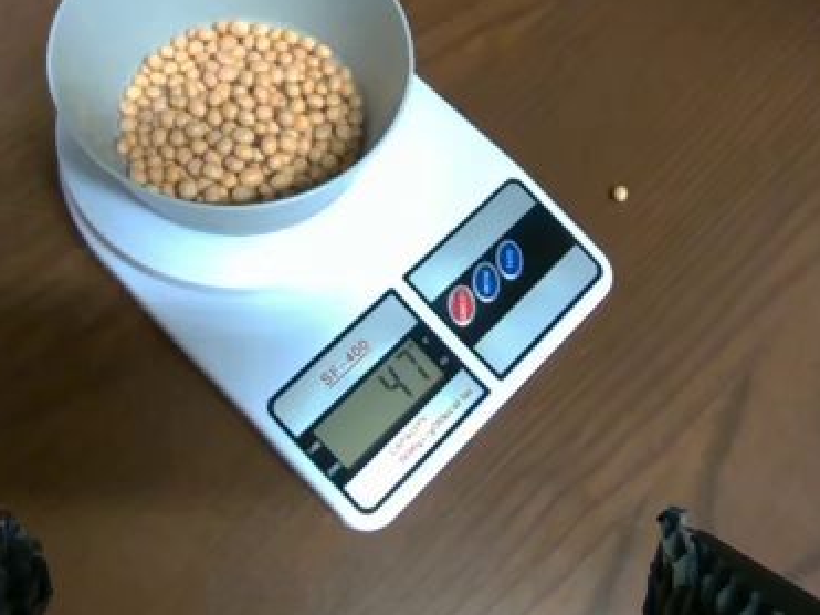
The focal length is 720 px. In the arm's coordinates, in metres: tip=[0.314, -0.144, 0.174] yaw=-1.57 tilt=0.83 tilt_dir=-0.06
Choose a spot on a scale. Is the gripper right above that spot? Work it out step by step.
Scale: at (301, 295)
Spot straight below the gripper: (315, 583)
Offset right in the image ≈ -0.009 m
Offset up in the image ≈ 0.103 m
Image right, in the arm's axes = (cos(yaw), sin(yaw)) = (cos(-1.57), sin(-1.57)) = (0.001, -1.000)
Image up, in the arm's axes = (-sin(yaw), cos(yaw)) = (1.000, 0.001)
Move = offset right × image right + offset up × image up = -0.009 × (0.001, -1.000) + 0.103 × (1.000, 0.001) = (0.103, 0.009) m
Target = tip + move = (0.314, -0.144) + (0.103, 0.009) = (0.417, -0.135) m
Length of the move = √(0.103² + 0.009²) = 0.103 m
Lined up (within 0.02 m)? 0.103 ≥ 0.02, so no
